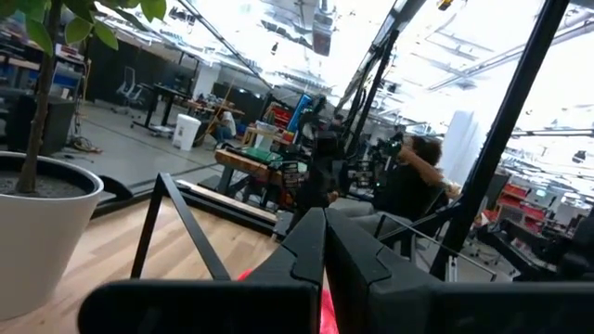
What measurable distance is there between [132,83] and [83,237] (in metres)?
6.020

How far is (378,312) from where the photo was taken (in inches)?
2.16

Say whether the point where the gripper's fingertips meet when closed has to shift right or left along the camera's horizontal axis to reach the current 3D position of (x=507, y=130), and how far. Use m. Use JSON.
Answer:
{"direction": "right", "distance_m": 0.489}

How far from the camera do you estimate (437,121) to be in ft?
16.534

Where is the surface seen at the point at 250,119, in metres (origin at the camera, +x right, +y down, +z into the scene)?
(-0.903, -0.928, 5.549)

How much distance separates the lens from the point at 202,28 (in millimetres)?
5325

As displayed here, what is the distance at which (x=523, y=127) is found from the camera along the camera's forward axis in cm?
427.7

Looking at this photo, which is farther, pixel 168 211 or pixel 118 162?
pixel 118 162

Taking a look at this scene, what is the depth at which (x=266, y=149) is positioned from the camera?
2.278 meters

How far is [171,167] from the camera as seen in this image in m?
4.127

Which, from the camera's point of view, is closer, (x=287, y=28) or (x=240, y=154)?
(x=240, y=154)

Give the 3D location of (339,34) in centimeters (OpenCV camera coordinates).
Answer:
(64.9, -218.2, 484.6)

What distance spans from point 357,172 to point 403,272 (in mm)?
558

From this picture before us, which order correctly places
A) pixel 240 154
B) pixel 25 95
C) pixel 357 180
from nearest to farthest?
pixel 357 180 → pixel 240 154 → pixel 25 95

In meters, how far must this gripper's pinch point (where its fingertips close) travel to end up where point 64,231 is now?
0.317

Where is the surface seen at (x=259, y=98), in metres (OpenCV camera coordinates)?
(-0.725, -1.292, 5.490)

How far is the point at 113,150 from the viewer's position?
3.936 metres

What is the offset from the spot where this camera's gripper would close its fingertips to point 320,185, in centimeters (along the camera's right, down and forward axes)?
(3.1, 1.1, 46.7)

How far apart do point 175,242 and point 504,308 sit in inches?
23.66

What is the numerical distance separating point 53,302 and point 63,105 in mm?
3621

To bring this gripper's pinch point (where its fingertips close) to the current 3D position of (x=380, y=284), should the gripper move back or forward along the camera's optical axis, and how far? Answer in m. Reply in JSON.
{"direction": "back", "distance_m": 0.052}

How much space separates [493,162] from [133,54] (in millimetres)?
6267

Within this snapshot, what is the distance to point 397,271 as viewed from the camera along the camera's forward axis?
0.062 m

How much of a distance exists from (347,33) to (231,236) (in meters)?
4.898

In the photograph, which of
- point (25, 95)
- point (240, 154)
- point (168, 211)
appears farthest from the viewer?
point (25, 95)

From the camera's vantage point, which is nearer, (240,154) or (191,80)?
(240,154)

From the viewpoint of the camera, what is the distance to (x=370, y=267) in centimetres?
6.4
